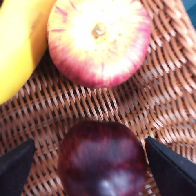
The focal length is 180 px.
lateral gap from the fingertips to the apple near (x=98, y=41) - Right: 0.4 centimeters
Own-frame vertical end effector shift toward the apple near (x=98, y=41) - Up
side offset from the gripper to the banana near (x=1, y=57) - Left: 5.3 centimeters
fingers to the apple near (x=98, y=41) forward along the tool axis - 1.3 centimeters
